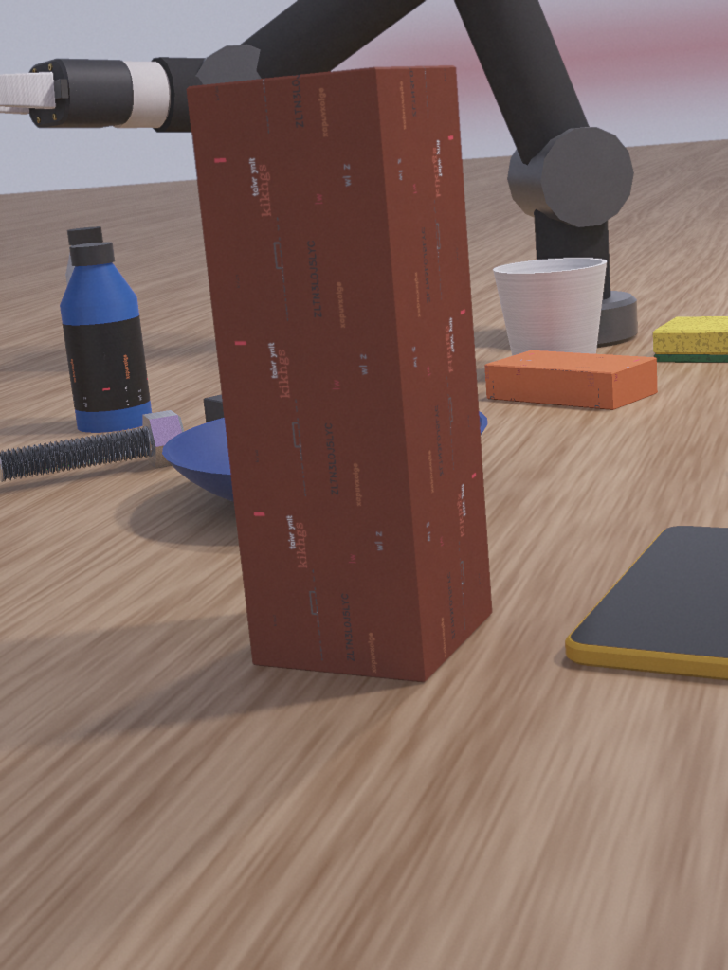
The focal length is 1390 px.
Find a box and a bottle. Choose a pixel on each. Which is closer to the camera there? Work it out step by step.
Box: pixel (347, 364), depth ≈ 47.8 cm
Bottle: pixel (103, 343), depth ≈ 95.8 cm
Depths: 47.8 < 95.8
Closer: box
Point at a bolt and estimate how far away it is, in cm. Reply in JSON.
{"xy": [95, 449], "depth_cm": 84.2}
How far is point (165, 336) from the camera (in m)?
1.403
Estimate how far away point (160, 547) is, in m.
0.692
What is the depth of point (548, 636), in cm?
53.4
